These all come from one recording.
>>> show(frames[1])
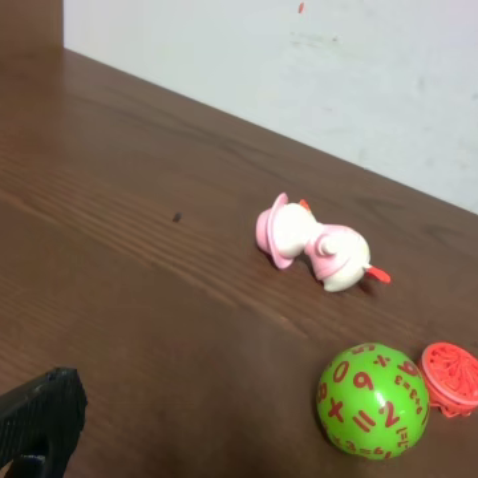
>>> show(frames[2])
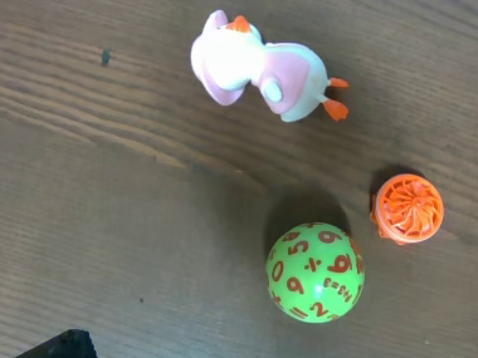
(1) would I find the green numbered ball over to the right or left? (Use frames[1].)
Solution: right
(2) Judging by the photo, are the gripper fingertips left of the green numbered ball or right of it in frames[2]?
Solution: left
